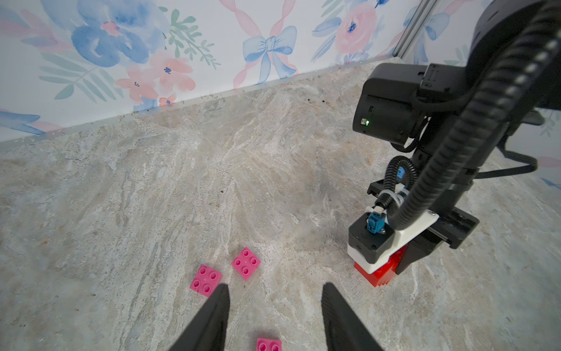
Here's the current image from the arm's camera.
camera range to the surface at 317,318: 28 cm
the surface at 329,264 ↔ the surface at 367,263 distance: 14 cm
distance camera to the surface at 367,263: 18 cm
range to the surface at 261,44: 46 cm
